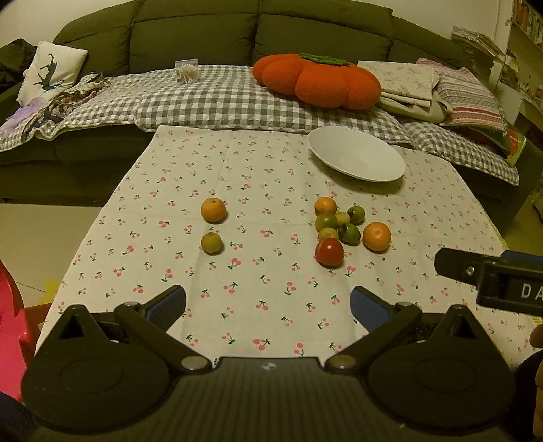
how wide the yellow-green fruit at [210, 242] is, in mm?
I'd say 28mm.
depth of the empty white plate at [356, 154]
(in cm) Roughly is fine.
Its depth is about 52cm.
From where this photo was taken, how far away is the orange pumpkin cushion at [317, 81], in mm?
I'd say 510mm.
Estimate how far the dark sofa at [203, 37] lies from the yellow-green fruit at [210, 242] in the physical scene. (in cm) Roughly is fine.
97cm or so.
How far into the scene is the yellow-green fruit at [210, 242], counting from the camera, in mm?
Looks like 311mm.
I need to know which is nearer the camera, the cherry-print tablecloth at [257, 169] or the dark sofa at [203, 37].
The cherry-print tablecloth is nearer.
